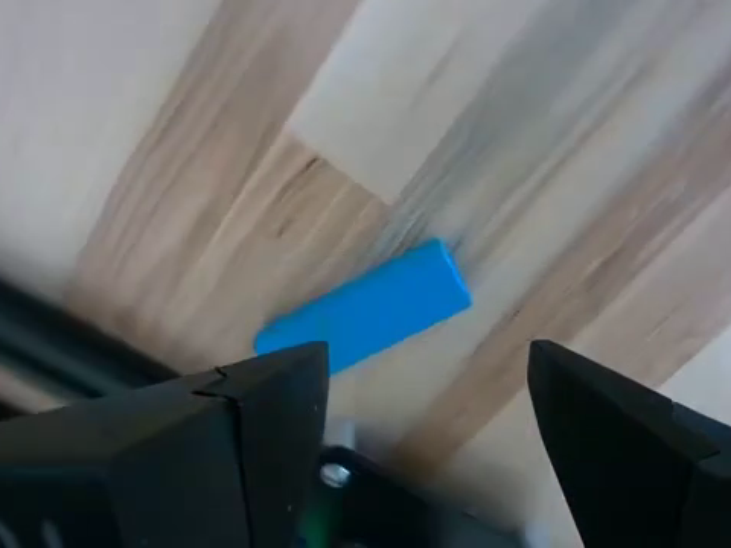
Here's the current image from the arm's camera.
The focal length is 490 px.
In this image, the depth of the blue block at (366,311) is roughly 0.175 metres.
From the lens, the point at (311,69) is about 0.152 metres away.
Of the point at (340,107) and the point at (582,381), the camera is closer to the point at (582,381).
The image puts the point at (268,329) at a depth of 0.183 metres.
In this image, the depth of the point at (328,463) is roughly 0.187 metres.
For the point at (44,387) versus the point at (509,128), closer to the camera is the point at (509,128).
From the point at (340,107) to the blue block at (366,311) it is 0.069 metres.
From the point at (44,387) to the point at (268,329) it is 0.082 metres.
